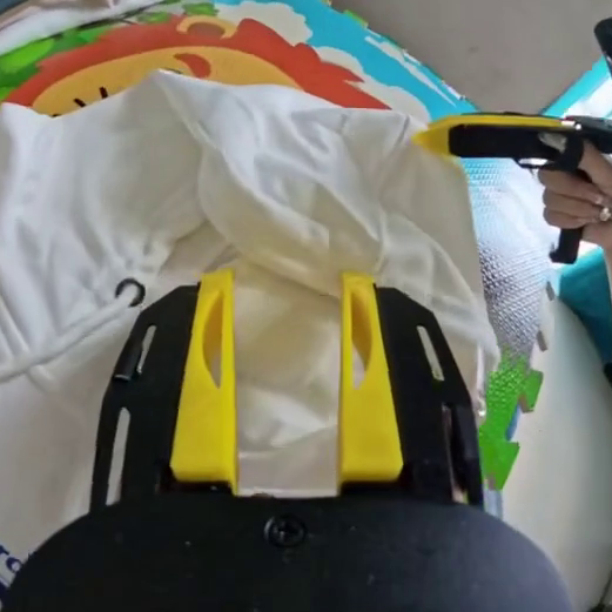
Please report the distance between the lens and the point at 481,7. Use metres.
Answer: approx. 0.783 metres
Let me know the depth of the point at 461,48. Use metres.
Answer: approx. 0.949 metres
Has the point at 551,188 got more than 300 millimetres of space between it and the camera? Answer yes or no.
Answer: no
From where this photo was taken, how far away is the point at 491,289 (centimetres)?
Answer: approx. 29.3 centimetres
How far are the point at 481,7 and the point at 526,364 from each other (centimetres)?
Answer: approx. 129.7 centimetres
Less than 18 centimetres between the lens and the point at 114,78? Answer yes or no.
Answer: no
